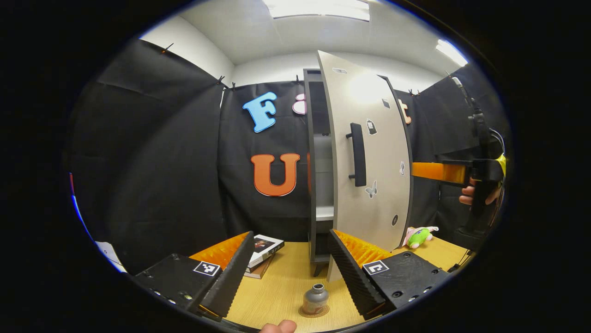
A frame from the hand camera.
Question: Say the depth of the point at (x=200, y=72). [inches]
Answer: roughly 26.4 in

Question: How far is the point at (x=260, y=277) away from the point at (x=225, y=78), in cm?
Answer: roughly 206.0 cm

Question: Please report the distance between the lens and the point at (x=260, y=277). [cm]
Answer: roughly 43.2 cm

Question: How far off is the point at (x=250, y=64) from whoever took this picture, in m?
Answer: roughly 1.401 m

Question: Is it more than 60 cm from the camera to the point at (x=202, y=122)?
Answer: yes

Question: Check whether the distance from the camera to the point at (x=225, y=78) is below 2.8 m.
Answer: yes

